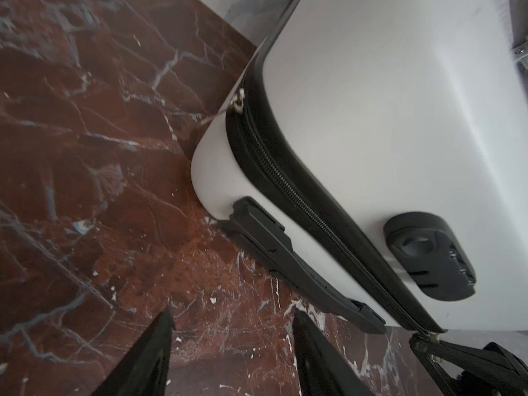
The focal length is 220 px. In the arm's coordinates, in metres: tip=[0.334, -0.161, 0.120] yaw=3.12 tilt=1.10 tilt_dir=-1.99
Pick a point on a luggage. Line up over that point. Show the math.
Luggage: pixel (369, 169)
Where the gripper would land: (144, 327)
Error right in the image: about 0.055 m
Error up in the image: about 0.070 m
Image right, in the arm's axes = (cos(yaw), sin(yaw)) = (cos(3.12), sin(3.12)) = (-1.000, 0.022)
Image up, in the arm's axes = (-sin(yaw), cos(yaw)) = (-0.022, -1.000)
Move = error right * image right + error up * image up = 0.055 * (-1.000, 0.022) + 0.070 * (-0.022, -1.000) = (-0.057, -0.069) m
Target = tip + move = (0.334, -0.161) + (-0.057, -0.069) = (0.277, -0.230) m
Length of the move = sqrt((-0.057)^2 + (-0.069)^2) = 0.089 m
Lined up before the move (within 0.02 m)? 0.089 >= 0.02, so no
